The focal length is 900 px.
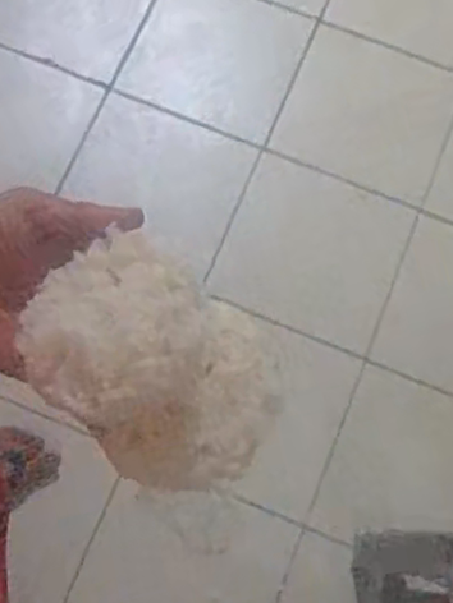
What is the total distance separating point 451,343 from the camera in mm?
1513

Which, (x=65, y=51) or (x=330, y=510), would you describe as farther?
(x=65, y=51)

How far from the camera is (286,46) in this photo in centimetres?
161.4

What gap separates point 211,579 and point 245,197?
66.8cm

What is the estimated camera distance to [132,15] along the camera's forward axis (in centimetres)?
162.5

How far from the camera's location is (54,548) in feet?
4.642

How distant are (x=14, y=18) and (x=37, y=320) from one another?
1.327m

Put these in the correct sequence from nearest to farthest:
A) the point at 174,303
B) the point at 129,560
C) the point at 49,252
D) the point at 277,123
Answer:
1. the point at 174,303
2. the point at 49,252
3. the point at 129,560
4. the point at 277,123

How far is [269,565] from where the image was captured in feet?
4.700

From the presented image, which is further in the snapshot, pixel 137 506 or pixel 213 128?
pixel 213 128

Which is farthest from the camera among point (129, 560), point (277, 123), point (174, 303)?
point (277, 123)

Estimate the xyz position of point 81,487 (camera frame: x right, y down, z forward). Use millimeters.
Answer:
(-237, 305, 1439)

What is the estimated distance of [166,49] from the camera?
1627mm

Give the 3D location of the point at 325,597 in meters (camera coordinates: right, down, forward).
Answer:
(0.155, 0.465, 1.399)

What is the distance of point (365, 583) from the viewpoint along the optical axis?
1.394 meters

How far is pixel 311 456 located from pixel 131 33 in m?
0.816

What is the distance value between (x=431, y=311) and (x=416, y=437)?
8.34 inches

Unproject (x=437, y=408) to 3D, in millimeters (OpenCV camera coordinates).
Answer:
(348, 179, 1518)

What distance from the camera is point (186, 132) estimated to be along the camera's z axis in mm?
1650

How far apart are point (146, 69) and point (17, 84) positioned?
0.823ft

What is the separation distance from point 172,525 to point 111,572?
12.4cm

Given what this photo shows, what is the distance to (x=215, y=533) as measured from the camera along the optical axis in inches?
56.92

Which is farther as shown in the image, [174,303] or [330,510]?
[330,510]
